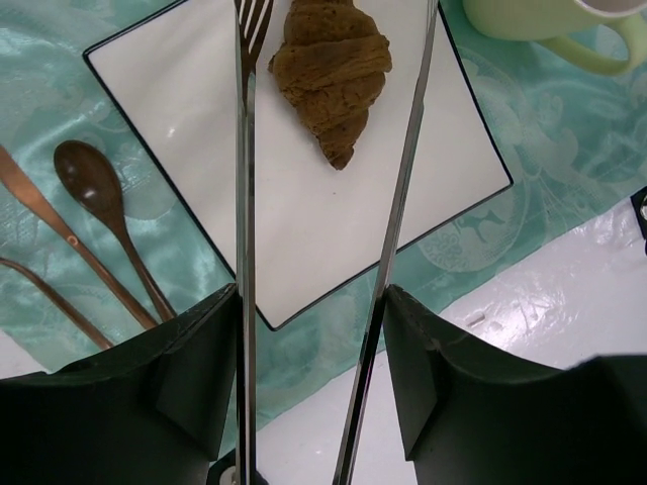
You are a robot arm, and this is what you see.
Relative to the gripper, how far over to the left or right is the green placemat at [526, 152] (m)? Reply in plain English.
For the green placemat at [526, 152]: 0.163 m to the right.
Would the spoon at [86, 177] remain out ahead of the end effector after it moves 0.07 m forward? True or false?
true
In order to align with the bread at [333, 71], should the arm translate left or right? Reply in plain English.
The answer is right.
How long is a straight line from the fingertips to the white square plate at [304, 223] (m)? Reply in plain English.
About 0.141 m.
Determine whether the cup at [536, 24] is within 0.13 m of the end-effector fingertips. True or false?
false
how far is the green placemat at [526, 152] in front of gripper along the direction its pointing
In m, please. Reply in plain English.
That'd be 0.170 m.
Depth reading at the bread at [333, 71] (m)? Reply in plain English.
About 0.233 m.
